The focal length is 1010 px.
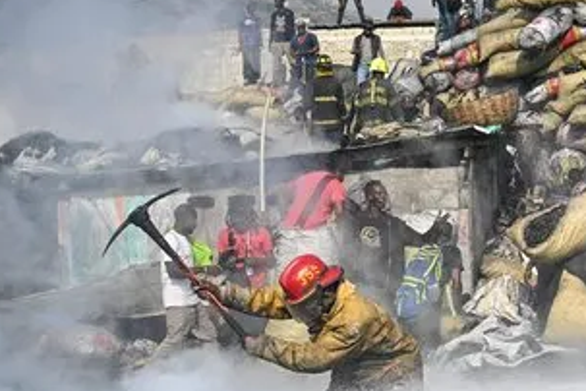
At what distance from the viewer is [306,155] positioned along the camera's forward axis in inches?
401

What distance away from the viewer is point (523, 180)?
39.9ft

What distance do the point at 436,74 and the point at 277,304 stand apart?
875cm

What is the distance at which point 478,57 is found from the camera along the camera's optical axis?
13.7m

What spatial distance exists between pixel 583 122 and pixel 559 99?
24.5 inches

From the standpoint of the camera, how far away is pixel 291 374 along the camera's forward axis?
28.5 feet

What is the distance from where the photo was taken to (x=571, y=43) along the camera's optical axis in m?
13.1

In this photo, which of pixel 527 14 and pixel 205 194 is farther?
pixel 527 14

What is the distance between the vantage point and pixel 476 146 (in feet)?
33.2

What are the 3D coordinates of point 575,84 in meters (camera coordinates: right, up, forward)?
(3.58, 1.42, 12.61)

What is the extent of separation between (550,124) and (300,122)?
336cm

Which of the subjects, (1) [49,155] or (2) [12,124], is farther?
(2) [12,124]

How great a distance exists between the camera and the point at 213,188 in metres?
10.5

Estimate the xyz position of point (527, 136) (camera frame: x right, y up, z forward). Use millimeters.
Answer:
(2973, 754, 12661)

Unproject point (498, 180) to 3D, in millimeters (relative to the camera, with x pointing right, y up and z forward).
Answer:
(2329, 168, 11326)

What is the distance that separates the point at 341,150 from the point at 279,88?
6.64m

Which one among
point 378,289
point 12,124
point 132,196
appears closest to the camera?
point 378,289

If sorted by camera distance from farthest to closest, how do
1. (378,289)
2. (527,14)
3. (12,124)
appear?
(12,124), (527,14), (378,289)

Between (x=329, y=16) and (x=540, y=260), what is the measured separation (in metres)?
23.3

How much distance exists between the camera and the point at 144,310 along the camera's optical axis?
32.3ft

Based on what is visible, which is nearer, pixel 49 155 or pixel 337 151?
pixel 337 151

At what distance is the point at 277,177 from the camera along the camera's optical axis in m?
10.4

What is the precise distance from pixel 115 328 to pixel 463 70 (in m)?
6.61
